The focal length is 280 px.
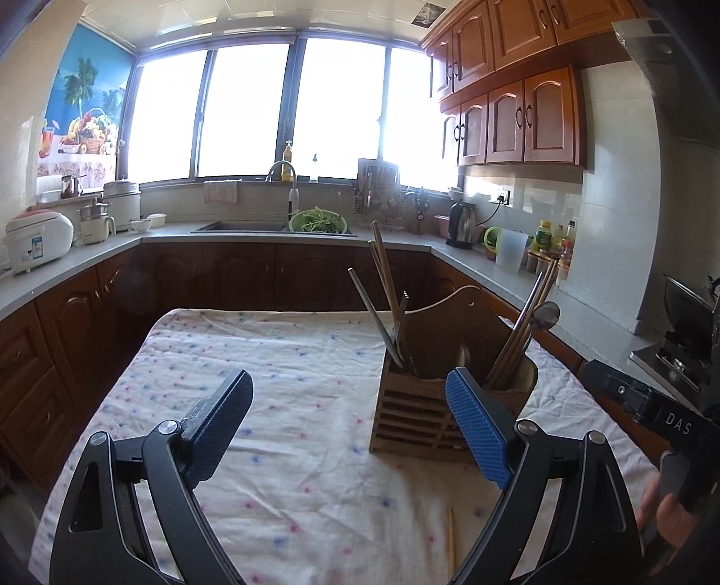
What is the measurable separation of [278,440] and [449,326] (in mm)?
224

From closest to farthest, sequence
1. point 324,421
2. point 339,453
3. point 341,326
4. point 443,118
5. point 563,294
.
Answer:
point 339,453 < point 324,421 < point 341,326 < point 563,294 < point 443,118

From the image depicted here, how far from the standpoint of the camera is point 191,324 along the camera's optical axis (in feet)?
1.579

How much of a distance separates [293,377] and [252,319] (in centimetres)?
18.1

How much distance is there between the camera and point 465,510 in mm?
196

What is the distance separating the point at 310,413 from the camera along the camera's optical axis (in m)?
0.325

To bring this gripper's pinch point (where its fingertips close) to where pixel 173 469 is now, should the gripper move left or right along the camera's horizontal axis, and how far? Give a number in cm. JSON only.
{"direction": "left", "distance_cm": 4.3}

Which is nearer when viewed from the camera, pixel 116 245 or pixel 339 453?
pixel 339 453

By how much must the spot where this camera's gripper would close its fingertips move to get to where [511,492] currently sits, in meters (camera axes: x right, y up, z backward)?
(0.039, -0.012, 0.086)

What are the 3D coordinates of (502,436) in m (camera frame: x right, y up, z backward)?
(0.046, -0.042, -0.065)

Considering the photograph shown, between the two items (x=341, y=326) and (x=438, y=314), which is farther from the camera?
(x=341, y=326)

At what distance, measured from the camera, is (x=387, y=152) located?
177.6 cm

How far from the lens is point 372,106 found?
64.81 inches

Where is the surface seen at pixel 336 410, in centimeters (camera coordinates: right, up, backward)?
(-1.3, -14.7, -33.4)

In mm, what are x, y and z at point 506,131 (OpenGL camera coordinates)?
(752, 771, -977)

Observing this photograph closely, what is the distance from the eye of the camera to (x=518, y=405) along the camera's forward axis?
0.212 m

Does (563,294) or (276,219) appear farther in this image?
(276,219)

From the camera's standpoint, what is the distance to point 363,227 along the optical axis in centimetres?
157.1

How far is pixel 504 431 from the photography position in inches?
2.63

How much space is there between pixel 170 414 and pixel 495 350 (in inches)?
15.43

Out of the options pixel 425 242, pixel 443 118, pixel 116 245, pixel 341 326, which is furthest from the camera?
pixel 443 118

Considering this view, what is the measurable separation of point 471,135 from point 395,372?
158.2 cm

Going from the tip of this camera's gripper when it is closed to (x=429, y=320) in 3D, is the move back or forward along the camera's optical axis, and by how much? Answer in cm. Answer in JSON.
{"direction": "forward", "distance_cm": 14.5}

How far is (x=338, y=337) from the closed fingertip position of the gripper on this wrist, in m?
0.371

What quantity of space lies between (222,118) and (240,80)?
1.065ft

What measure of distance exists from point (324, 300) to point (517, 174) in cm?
124.6

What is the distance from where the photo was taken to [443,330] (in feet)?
0.898
